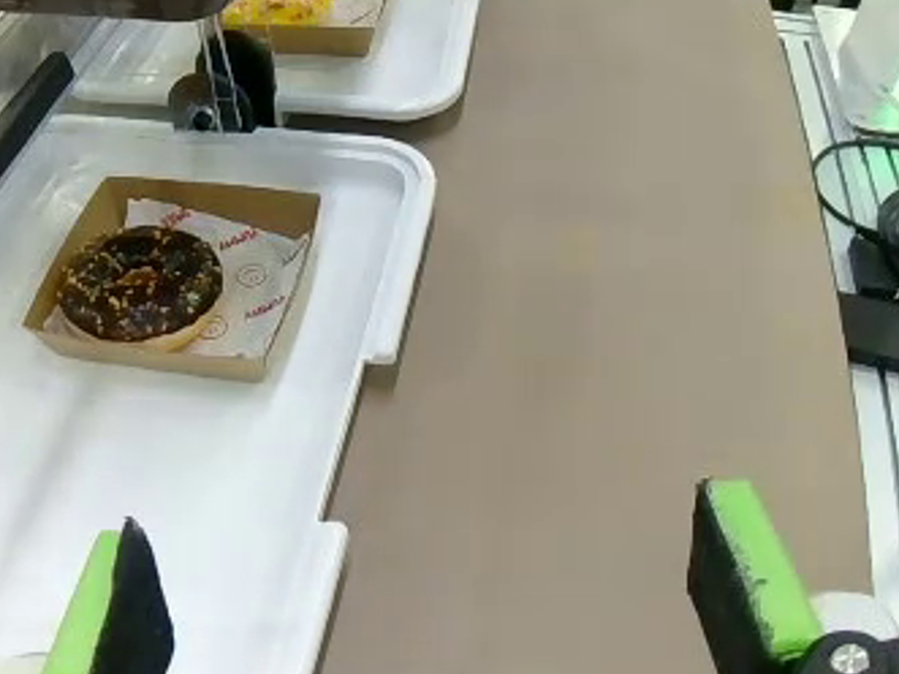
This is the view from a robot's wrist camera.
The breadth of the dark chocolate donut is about 3 in.
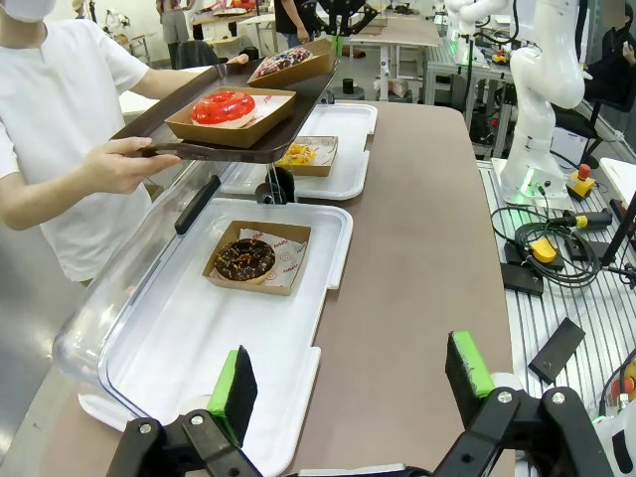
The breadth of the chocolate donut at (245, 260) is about 4 in.
